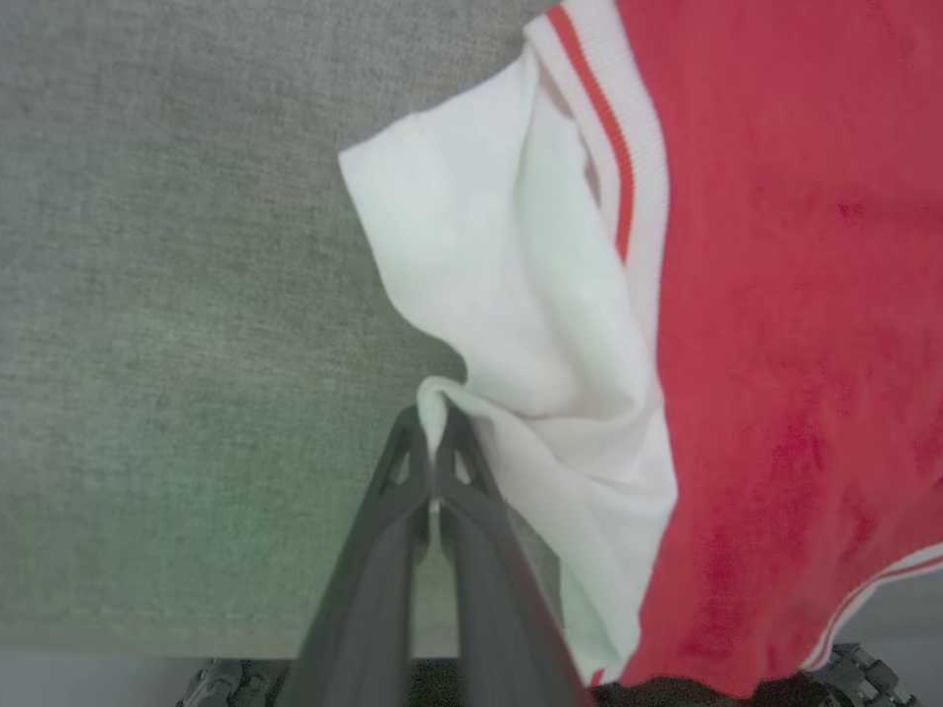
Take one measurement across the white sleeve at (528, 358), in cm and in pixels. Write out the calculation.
Actual span ≈ 13.4 cm
Opposite edges: (443, 104), (628, 657)
Span in the image = √((628 − 443)² + (657 − 104)²) = 583 px
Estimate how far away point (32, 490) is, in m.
0.092
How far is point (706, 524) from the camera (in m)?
0.122
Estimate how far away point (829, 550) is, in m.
0.131
